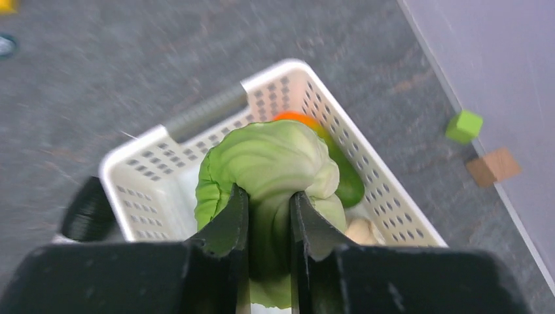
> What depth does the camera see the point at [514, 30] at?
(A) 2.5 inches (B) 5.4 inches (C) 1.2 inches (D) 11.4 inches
(D) 11.4 inches
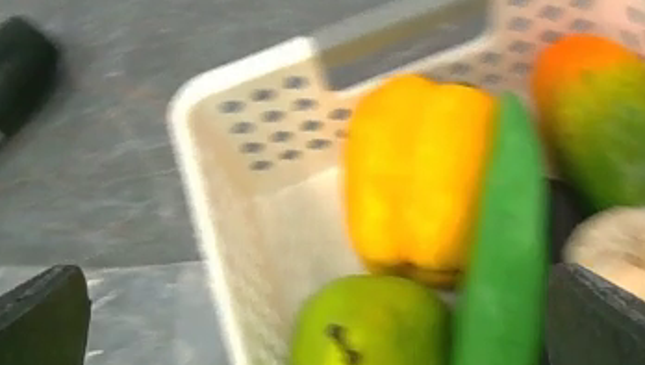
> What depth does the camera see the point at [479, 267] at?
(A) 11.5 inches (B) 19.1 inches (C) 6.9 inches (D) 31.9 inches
(A) 11.5 inches
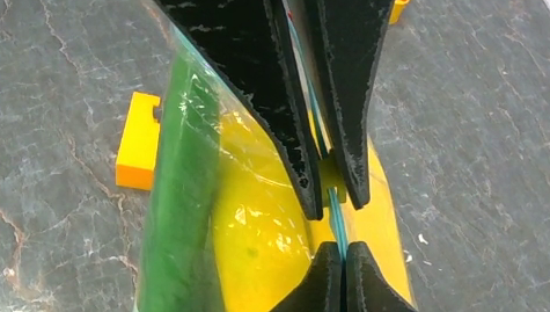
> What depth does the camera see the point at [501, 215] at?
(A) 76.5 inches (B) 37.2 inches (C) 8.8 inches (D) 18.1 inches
(D) 18.1 inches
